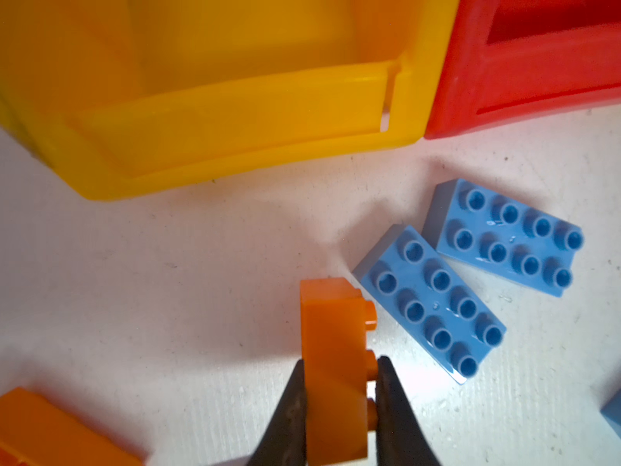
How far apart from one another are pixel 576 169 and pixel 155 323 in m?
0.221

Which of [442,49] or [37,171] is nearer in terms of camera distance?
[442,49]

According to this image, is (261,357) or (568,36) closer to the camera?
(568,36)

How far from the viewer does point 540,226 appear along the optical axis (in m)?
0.107

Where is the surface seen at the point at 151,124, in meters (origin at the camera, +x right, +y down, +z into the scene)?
(-0.047, -0.030, 0.082)

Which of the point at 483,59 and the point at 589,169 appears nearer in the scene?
the point at 483,59

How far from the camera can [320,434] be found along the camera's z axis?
0.276 ft

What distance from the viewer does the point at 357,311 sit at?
85mm

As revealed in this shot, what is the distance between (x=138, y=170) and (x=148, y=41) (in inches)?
2.50

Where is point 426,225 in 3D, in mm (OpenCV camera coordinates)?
(57, -3, 121)

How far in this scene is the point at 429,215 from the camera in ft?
0.402

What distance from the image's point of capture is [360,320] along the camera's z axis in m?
0.085

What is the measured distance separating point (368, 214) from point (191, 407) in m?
0.118

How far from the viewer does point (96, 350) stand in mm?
126

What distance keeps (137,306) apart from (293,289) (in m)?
0.070

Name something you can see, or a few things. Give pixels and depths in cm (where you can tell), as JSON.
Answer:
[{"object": "orange lego", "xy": [332, 323]}, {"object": "red container", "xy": [563, 80], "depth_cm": 8.7}]

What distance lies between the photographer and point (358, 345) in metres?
0.085

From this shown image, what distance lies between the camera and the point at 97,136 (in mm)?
81
